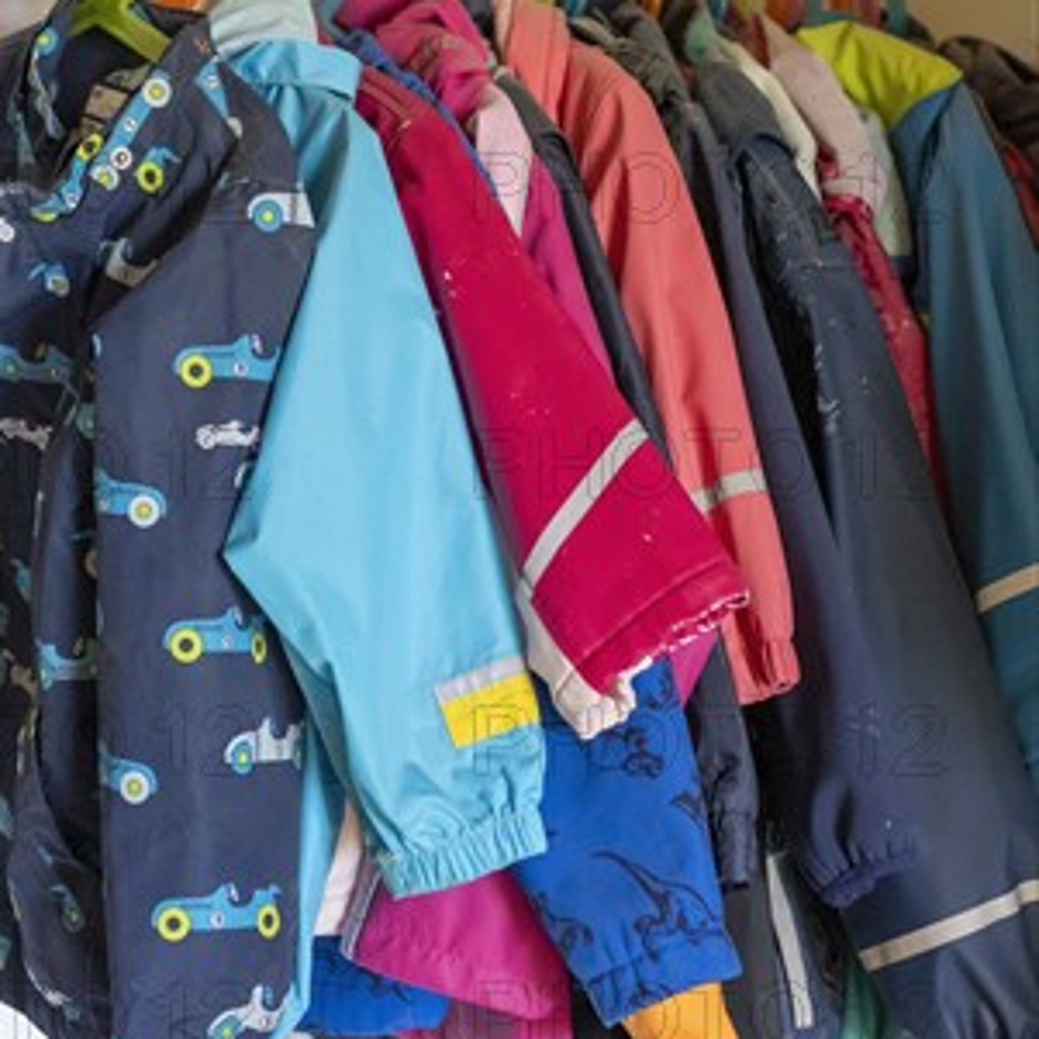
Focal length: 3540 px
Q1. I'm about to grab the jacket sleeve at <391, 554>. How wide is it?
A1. About 0.4 feet.

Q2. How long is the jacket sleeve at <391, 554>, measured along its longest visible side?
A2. About 1.1 feet.

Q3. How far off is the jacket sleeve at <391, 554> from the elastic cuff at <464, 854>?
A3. About 0.4 feet.

